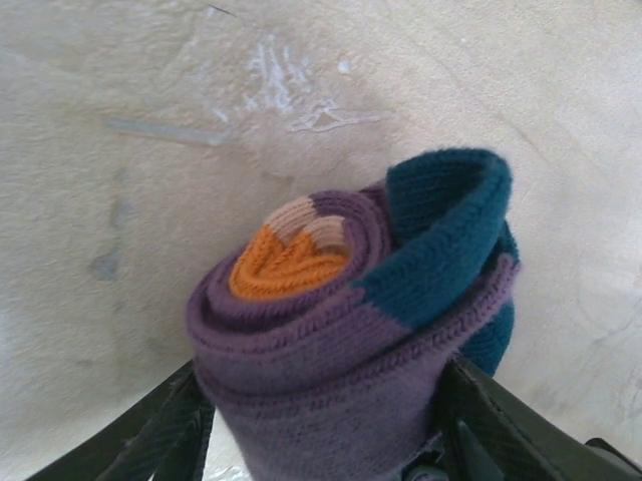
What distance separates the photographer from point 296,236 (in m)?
0.091

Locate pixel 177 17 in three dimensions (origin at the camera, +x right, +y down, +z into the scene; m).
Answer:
(-0.029, -0.046, 0.080)

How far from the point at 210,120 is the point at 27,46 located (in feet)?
0.114

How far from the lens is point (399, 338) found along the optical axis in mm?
71

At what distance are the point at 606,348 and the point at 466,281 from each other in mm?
207

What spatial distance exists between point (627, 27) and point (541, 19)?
53mm

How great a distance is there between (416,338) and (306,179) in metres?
0.051

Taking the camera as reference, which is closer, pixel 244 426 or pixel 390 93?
pixel 244 426

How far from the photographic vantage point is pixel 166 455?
0.226 feet

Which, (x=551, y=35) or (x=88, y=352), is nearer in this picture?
(x=88, y=352)

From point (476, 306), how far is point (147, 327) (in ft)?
0.245

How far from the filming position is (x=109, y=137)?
0.080 m

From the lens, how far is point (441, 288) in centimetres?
7.1

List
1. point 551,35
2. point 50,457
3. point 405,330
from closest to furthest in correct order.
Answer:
point 405,330
point 50,457
point 551,35

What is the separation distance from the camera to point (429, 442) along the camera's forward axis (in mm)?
89

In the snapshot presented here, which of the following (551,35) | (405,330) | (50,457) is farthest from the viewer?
(551,35)

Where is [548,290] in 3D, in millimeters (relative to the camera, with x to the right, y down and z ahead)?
(104, 23, 175)

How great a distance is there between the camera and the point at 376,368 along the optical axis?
2.73 inches

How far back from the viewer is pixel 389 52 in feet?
0.348

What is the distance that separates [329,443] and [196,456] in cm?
3.1

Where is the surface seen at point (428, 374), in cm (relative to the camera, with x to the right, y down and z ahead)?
(2.2, 2.7, 7.7)

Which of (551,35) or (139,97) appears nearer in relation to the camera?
(139,97)

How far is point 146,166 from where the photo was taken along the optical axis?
3.35 inches
